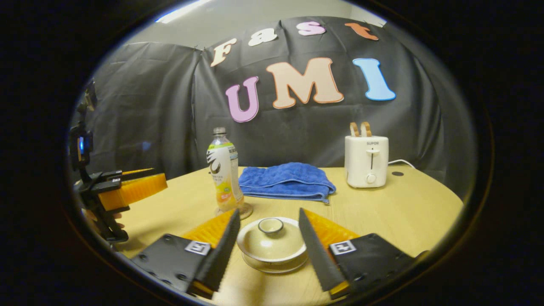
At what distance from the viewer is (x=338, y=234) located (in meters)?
0.08

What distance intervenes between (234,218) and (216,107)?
982mm

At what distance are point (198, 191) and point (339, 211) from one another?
477 millimetres

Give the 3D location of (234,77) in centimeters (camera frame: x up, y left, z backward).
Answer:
(63.3, 27.3, -79.6)

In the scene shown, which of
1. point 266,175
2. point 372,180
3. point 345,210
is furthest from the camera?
point 266,175

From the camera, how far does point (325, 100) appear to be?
2.033ft

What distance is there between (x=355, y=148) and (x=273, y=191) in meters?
0.29

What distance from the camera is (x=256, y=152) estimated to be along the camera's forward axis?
2.810ft

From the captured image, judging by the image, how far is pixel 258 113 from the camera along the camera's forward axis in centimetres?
79.2

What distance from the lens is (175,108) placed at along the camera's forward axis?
31.00 inches

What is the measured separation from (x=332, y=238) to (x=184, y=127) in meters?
1.12

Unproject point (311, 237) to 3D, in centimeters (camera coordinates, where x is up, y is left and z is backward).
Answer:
(-7.5, -3.1, -8.9)

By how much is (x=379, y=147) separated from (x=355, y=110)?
0.36m

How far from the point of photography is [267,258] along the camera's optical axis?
0.10m

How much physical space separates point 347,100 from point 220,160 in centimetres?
66.3

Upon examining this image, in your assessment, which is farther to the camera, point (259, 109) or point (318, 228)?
point (259, 109)

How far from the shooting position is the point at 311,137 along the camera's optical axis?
2.306 feet

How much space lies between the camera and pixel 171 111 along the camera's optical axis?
764 millimetres

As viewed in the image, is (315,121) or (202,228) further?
(315,121)

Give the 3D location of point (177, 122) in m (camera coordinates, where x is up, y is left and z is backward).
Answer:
(0.292, 0.714, -0.817)

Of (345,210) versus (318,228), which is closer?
(318,228)

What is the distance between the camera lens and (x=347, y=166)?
43.3 cm

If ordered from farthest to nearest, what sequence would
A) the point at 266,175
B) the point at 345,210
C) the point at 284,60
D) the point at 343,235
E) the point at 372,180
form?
1. the point at 284,60
2. the point at 266,175
3. the point at 372,180
4. the point at 345,210
5. the point at 343,235
